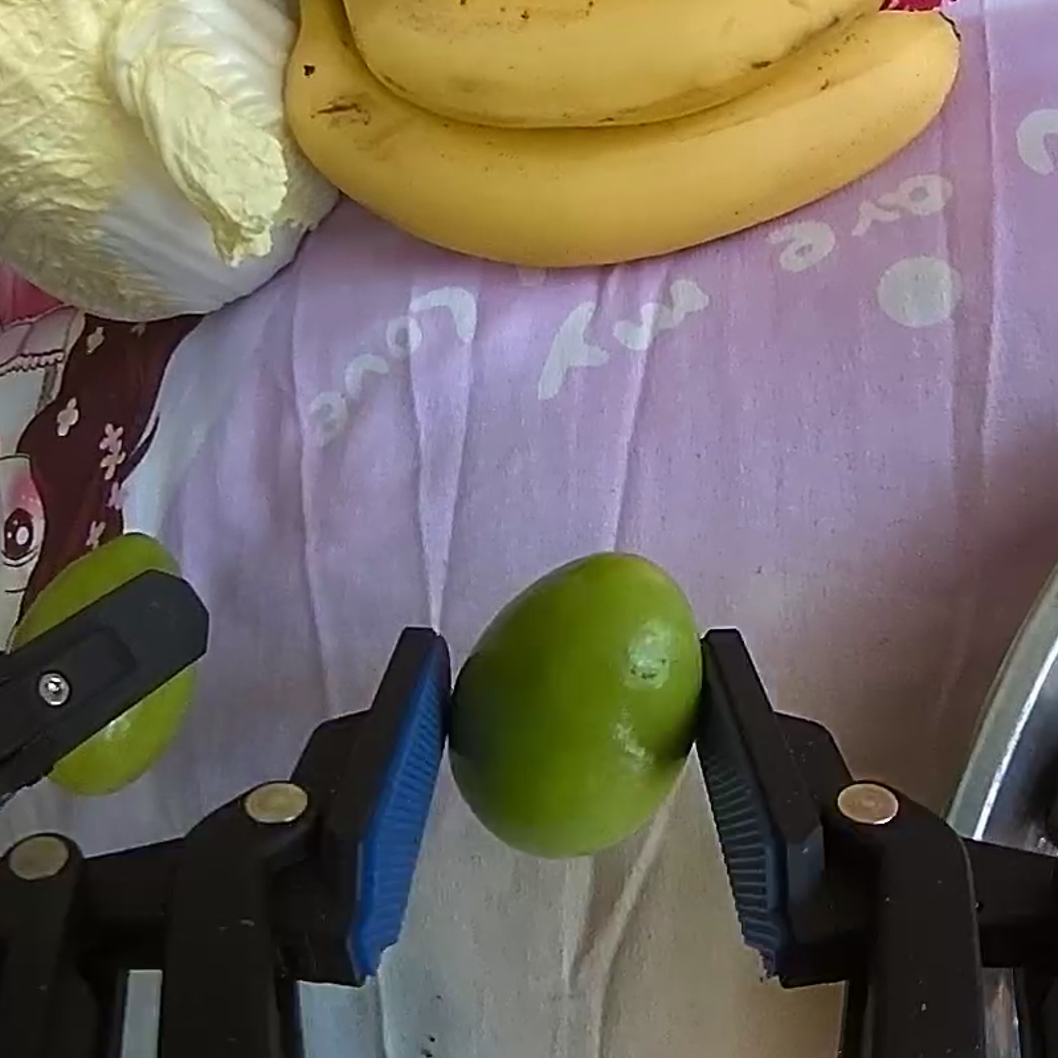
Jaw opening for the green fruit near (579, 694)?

I'd say 3.5 centimeters.

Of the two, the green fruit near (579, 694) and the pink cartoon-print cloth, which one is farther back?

The pink cartoon-print cloth is more distant.

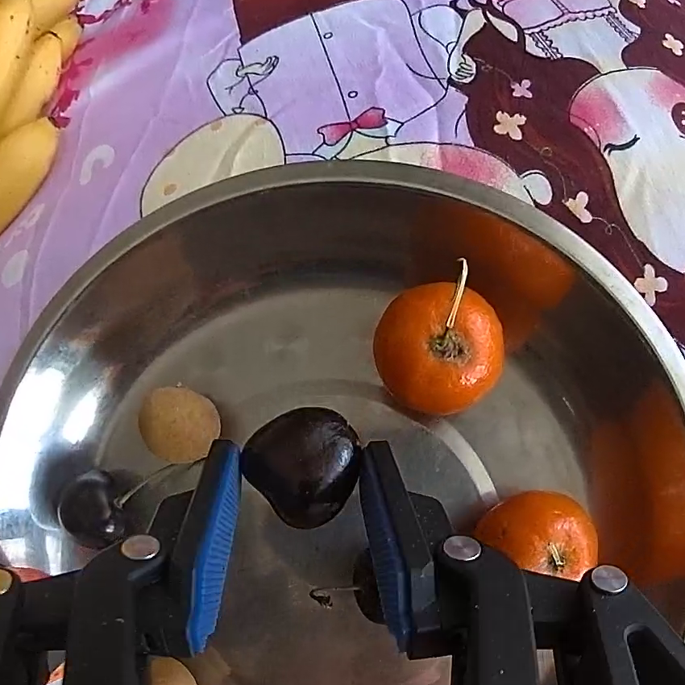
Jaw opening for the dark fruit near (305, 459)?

I'd say 2.8 centimeters.

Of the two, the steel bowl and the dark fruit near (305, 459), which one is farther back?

The steel bowl is more distant.

